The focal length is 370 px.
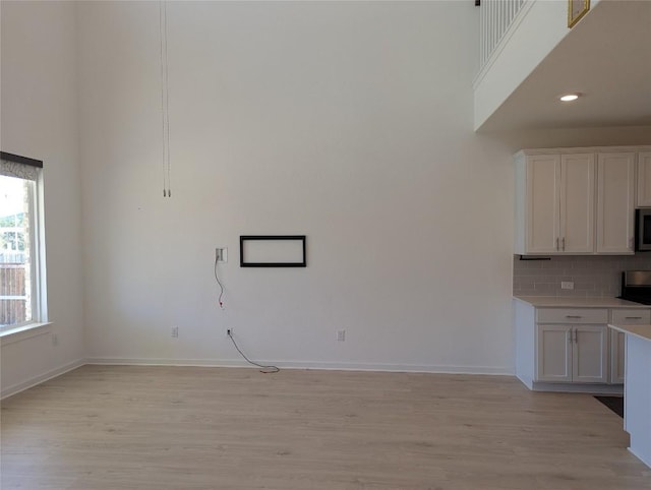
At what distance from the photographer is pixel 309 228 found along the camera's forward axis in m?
4.30

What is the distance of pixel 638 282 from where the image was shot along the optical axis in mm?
3869

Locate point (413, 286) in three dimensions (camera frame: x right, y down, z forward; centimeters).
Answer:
(99, 46, 420)

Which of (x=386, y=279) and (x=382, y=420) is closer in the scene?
(x=382, y=420)

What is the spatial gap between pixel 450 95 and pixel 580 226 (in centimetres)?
191

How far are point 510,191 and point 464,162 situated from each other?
59 cm

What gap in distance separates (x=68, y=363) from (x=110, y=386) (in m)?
0.93

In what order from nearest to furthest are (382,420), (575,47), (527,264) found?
(575,47), (382,420), (527,264)

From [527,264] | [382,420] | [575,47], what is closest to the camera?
[575,47]

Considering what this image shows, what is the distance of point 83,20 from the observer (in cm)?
446

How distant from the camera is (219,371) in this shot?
13.9ft

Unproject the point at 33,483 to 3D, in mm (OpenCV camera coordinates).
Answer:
(-1819, 1484, 2324)

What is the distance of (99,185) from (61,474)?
3234mm

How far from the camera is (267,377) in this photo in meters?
4.04

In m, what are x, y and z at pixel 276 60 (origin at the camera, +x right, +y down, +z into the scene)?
(-0.56, -2.11, 4.28)

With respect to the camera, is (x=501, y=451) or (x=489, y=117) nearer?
(x=501, y=451)

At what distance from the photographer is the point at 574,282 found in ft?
13.1

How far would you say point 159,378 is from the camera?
4.04 meters

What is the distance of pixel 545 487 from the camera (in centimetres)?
225

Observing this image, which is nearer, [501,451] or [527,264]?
[501,451]

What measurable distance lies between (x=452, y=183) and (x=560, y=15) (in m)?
2.08

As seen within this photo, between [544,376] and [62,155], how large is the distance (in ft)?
18.6

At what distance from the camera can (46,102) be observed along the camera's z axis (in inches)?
160
